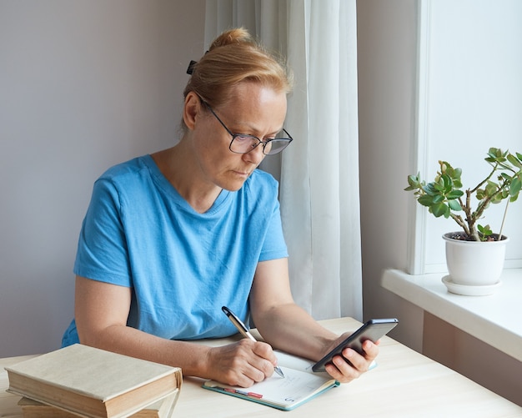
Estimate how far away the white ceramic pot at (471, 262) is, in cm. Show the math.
Edge pixels: (443, 239), (508, 239)
True span ≈ 14.4 cm
Span in pixels = 508 − 443 = 65 px
Focal length ≈ 630 px
Depth = focal length × true span / span in pixels = 630 × 14.4 / 65 = 139.6 cm
